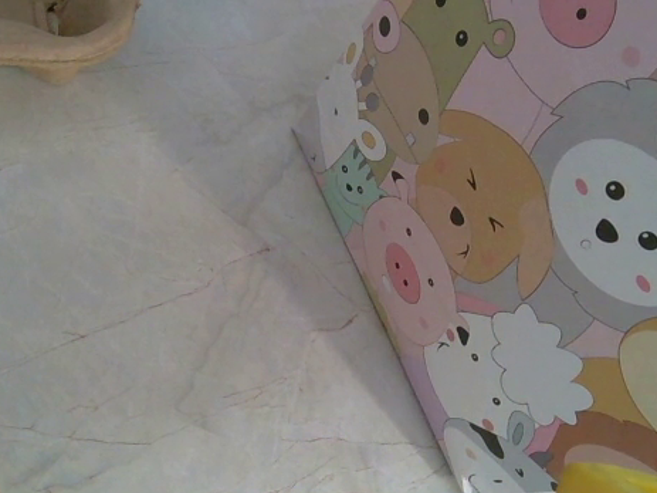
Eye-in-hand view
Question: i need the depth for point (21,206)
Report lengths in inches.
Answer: The depth is 8.8in.

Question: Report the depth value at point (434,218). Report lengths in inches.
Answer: Somewhere near 9.1in.

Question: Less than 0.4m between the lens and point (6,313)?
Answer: Yes.

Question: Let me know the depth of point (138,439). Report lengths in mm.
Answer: Around 209mm.

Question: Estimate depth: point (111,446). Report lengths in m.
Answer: It's roughly 0.203m from the lens.

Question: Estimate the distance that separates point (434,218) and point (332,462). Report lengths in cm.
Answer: About 11.5cm apart.

